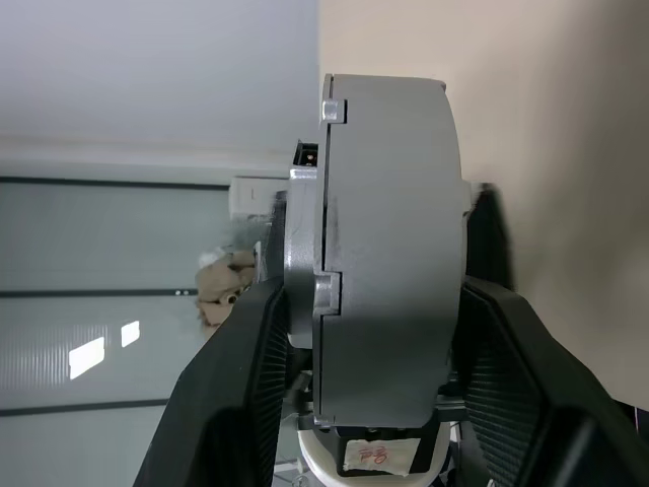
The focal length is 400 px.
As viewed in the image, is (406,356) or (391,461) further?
(391,461)

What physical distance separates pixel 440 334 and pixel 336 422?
0.109 feet

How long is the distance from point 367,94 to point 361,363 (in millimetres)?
57

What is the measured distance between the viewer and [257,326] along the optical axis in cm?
6.9

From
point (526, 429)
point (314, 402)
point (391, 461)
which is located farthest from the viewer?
point (391, 461)

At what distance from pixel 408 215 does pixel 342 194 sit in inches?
0.51

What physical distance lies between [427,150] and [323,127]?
0.070ft

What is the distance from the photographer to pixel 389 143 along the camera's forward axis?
0.08m

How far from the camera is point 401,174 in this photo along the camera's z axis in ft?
0.25

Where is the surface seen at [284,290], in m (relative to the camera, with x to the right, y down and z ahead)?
(-0.007, 0.010, 0.084)

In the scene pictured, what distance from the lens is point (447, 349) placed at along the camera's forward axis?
0.248ft

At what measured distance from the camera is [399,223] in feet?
0.24

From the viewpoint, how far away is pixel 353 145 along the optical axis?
0.08 m

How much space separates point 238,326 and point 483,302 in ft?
0.15

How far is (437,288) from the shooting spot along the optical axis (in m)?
0.07

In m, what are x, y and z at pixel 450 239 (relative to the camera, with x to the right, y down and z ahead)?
(0.024, -0.001, 0.073)

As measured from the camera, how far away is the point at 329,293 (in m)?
0.07

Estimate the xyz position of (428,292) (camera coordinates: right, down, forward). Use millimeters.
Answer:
(20, 9, 73)

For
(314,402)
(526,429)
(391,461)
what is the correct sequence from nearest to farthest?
(526,429) < (314,402) < (391,461)

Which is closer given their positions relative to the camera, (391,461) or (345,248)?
(345,248)

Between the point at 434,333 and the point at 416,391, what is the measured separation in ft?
0.05

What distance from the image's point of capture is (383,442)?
13.8cm
